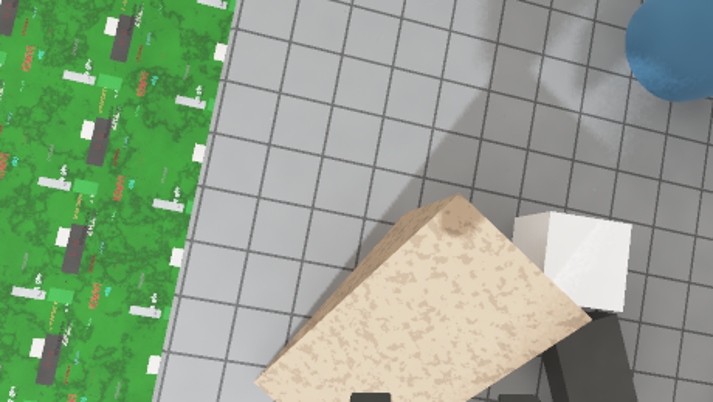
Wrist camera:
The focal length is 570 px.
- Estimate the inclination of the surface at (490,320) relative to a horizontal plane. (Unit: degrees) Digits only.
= 40
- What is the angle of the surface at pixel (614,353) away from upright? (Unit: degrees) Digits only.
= 90
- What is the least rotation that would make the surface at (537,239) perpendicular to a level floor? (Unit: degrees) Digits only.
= 0
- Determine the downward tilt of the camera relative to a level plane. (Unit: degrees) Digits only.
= 81
